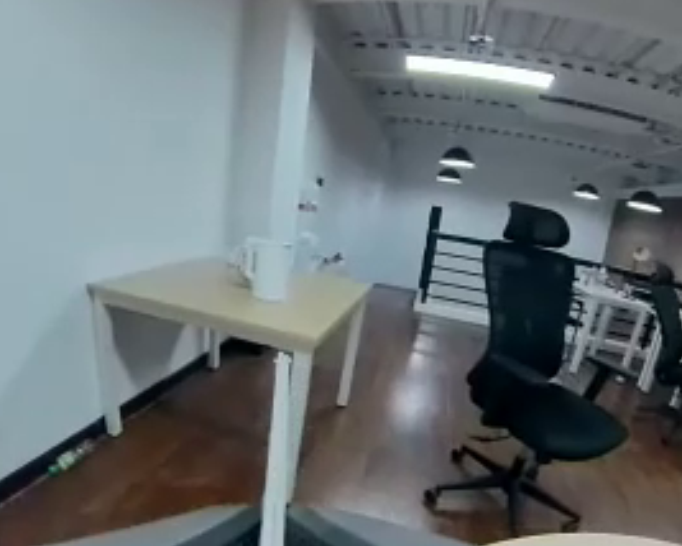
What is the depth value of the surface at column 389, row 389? The surface at column 389, row 389 sits 2.475 m from the camera.
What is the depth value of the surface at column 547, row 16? The surface at column 547, row 16 sits 2.862 m from the camera.
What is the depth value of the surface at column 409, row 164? The surface at column 409, row 164 sits 6.066 m from the camera.
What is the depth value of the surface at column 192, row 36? The surface at column 192, row 36 sits 1.744 m from the camera.
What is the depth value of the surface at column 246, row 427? The surface at column 246, row 427 sits 1.773 m from the camera.
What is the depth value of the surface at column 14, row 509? The surface at column 14, row 509 sits 0.914 m from the camera.
